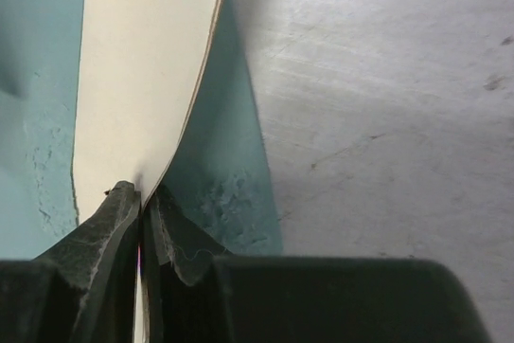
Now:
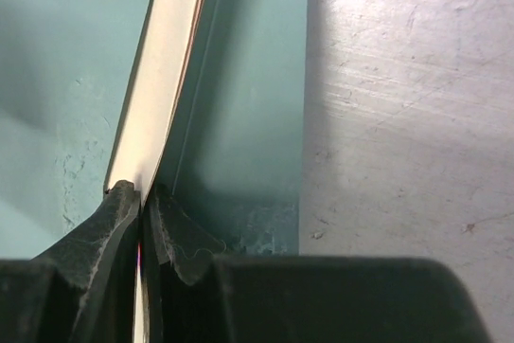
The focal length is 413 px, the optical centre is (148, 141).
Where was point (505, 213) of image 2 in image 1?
[335, 152]
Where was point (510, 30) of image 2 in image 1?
[325, 0]
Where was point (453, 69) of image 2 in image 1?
[290, 34]
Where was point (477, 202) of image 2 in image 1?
[316, 145]
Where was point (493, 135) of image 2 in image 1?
[322, 88]
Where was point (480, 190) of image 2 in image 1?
[317, 135]
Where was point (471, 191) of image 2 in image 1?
[311, 136]
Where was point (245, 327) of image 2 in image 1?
on the gripper
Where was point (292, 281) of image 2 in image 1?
on the gripper
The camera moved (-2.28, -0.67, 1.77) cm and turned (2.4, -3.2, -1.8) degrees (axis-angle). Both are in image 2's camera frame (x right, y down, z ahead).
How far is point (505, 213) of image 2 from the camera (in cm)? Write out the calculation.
In image 1: (335, 152)
Lens distortion: too large to triangulate
Depth by eye ≈ 9.1 cm
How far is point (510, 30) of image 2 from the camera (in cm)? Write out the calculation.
In image 1: (325, 0)
Lens distortion: too large to triangulate
Depth by eye ≈ 8.2 cm
